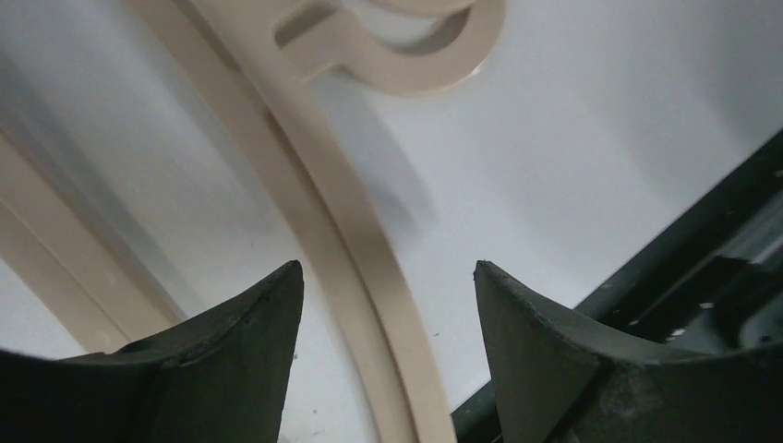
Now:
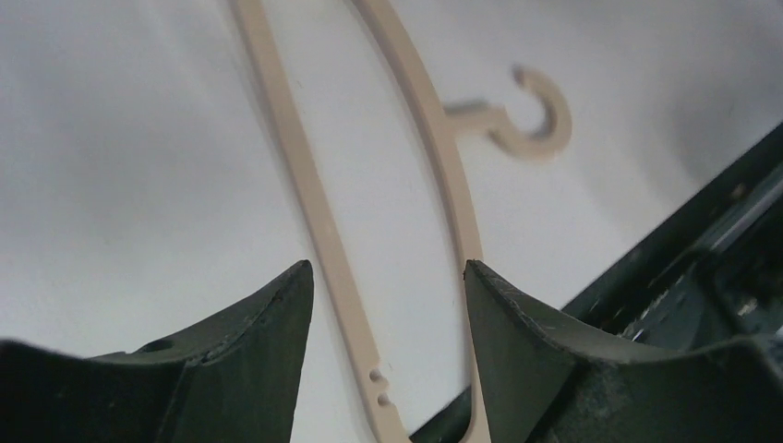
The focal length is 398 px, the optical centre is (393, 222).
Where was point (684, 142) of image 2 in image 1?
[740, 48]
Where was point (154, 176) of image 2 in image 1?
out of view
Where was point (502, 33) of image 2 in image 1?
out of view
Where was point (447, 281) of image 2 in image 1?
hidden
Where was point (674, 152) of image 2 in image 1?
[710, 78]
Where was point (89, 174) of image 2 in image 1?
out of view
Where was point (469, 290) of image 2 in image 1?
on the gripper
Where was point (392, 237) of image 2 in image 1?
hidden
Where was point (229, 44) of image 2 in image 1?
out of view
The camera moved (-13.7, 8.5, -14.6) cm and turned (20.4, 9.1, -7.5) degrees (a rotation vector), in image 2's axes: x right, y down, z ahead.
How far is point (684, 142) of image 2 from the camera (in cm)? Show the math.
In image 1: (740, 48)
Lens distortion: small
Without the rotation = (740, 48) rotated by (-20.4, -9.1, 7.5) degrees = (633, 244)
Shift in y = 244 − 142 = 102 px
Pixels from centre = 244 − 222 = 22 px
Depth = (focal length × move down − pixels from centre × move ahead) ÷ shift = (398 × 8.5 − 22 × (-14.6)) ÷ 102 = (3383 − (-321.2)) ÷ 102 = 3704.2 ÷ 102 = 36.3 cm
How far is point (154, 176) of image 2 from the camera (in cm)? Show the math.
In image 1: out of view, so can't triangulate
Estimated depth ≈ 24.0 cm
